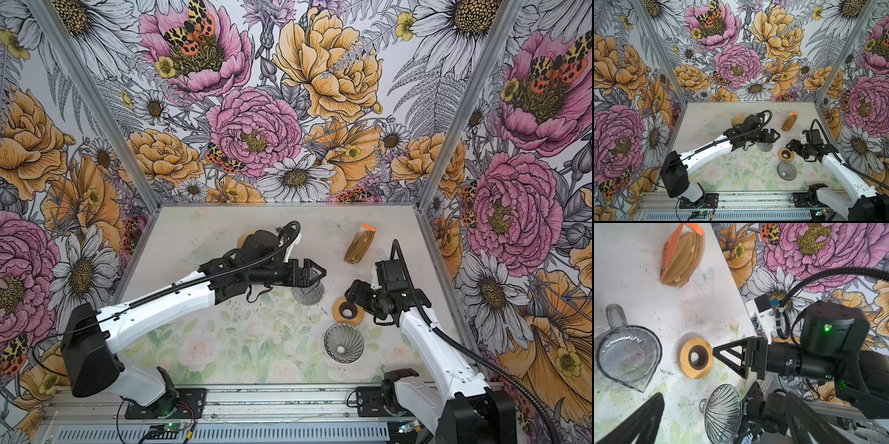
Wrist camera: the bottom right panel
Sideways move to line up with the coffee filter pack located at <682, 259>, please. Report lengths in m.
With respect to the gripper tips, the lateral displacement of the coffee filter pack located at <682, 259> is 0.10 meters to the left.
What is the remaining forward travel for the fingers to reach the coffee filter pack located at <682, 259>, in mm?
The along-axis distance from the fingertips to the coffee filter pack located at <682, 259> works out to 294 millimeters.
